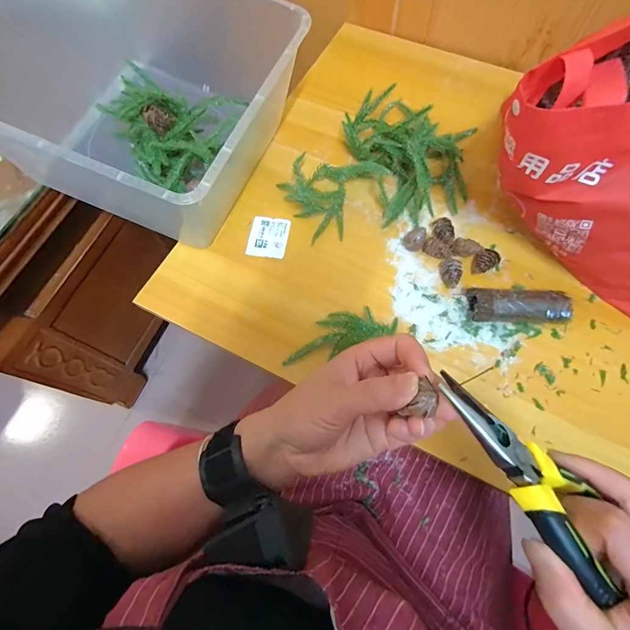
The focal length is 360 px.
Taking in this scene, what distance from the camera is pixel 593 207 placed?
34.8 cm

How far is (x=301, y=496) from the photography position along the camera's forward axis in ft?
1.313

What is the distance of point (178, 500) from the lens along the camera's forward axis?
0.266 m

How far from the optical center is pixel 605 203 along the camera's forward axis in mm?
343

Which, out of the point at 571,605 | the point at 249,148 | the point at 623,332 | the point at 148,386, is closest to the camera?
the point at 571,605

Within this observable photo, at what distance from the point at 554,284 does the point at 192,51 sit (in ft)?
2.202

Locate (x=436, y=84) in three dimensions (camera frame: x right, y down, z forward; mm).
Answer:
(197, -373, 594)

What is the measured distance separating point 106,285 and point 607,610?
766mm

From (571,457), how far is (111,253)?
720mm

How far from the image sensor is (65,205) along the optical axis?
52.6 cm

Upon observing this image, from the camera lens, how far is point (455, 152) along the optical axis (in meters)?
0.491

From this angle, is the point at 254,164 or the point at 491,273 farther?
the point at 254,164

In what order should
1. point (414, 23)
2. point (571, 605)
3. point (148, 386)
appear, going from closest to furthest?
point (571, 605) < point (414, 23) < point (148, 386)

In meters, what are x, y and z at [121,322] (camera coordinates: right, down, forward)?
(-0.404, 0.016, 0.764)

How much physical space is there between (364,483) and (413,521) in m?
0.068

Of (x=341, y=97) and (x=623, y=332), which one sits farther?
(x=341, y=97)

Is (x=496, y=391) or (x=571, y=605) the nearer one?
(x=571, y=605)

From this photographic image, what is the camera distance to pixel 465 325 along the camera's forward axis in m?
0.411

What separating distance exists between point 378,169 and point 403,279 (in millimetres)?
144

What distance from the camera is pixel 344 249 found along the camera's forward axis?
0.460m

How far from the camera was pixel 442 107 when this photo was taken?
597 millimetres

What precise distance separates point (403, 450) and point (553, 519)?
270mm

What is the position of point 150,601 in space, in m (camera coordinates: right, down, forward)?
(-0.092, 0.159, 0.201)
